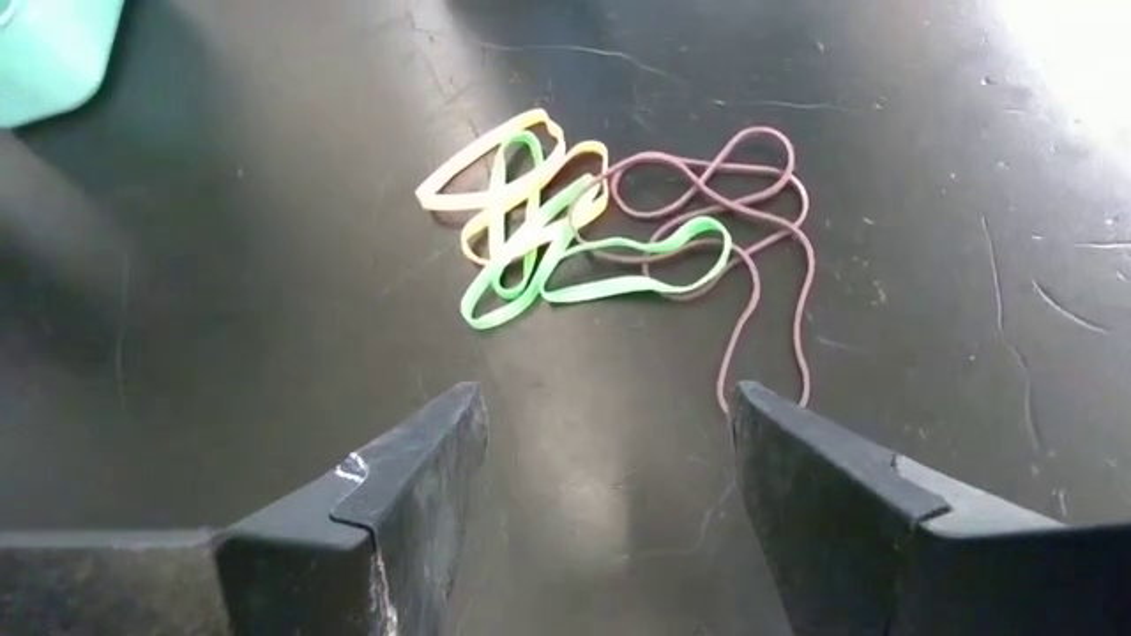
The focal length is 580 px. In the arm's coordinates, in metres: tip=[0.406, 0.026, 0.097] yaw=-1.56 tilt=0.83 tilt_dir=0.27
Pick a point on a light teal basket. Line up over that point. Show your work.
Light teal basket: pixel (57, 32)
Going straight down, the gripper lands at: (676, 491)
Gap right in the image ≈ -0.328 m
Gap up in the image ≈ 0.261 m
Image right, in the arm's axes = (cos(yaw), sin(yaw)) = (cos(-1.56), sin(-1.56)) = (0.011, -1.000)
Image up, in the arm's axes = (-sin(yaw), cos(yaw)) = (1.000, 0.011)
Move = gap right * image right + gap up * image up = -0.328 * (0.011, -1.000) + 0.261 * (1.000, 0.011) = (0.257, 0.331) m
Goal = tip + move = (0.406, 0.026) + (0.257, 0.331) = (0.663, 0.357) m
Length of the move = sqrt(0.257^2 + 0.331^2) = 0.419 m
Lined up to begin with (within 0.02 m)? 0.419 >= 0.02, so no
